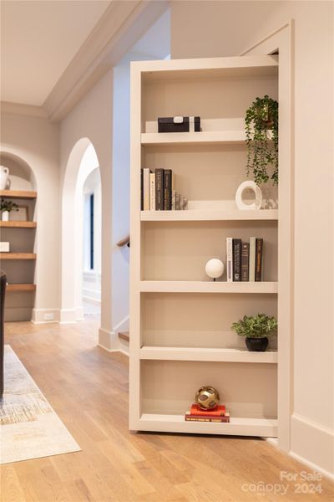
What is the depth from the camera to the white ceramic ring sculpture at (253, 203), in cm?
262.7
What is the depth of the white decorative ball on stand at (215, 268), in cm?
265.0
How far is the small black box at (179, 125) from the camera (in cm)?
267.4
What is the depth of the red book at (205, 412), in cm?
266.2
